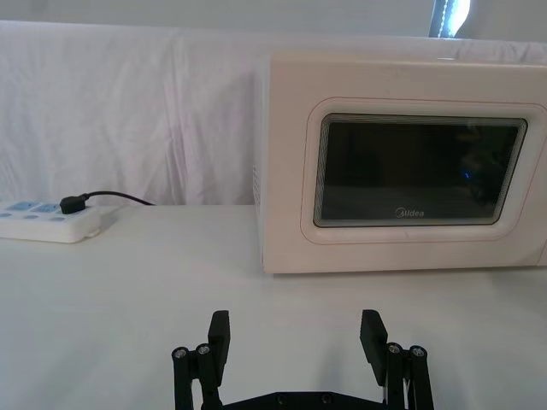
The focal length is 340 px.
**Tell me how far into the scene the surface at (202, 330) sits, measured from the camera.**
In this image, the depth of the surface at (202, 330) is roughly 0.322 meters.

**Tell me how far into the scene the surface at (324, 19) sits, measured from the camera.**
In this image, the depth of the surface at (324, 19) is roughly 0.815 meters.

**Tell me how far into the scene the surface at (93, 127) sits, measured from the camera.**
In this image, the depth of the surface at (93, 127) is roughly 0.621 meters.

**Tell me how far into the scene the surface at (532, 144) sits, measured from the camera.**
In this image, the depth of the surface at (532, 144) is roughly 0.366 meters.

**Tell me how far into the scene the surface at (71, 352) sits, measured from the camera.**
In this image, the depth of the surface at (71, 352) is roughly 0.292 meters.

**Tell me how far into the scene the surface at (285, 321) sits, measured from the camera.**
In this image, the depth of the surface at (285, 321) is roughly 0.337 meters.

